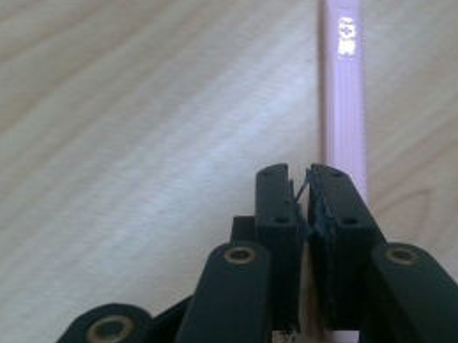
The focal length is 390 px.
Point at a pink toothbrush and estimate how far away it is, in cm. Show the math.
Pixel: (343, 105)
Edges: (322, 97), (363, 95)
Size in the image = sqrt((363 - 322)^2 + (97 - 95)^2) = 41 px
True size ≈ 1.4 cm
Depth = focal length * true size / size in the image = 390 * 1.4 / 41 = 13.3 cm
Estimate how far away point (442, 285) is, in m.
0.07
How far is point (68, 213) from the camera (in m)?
0.11
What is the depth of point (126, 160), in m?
0.11
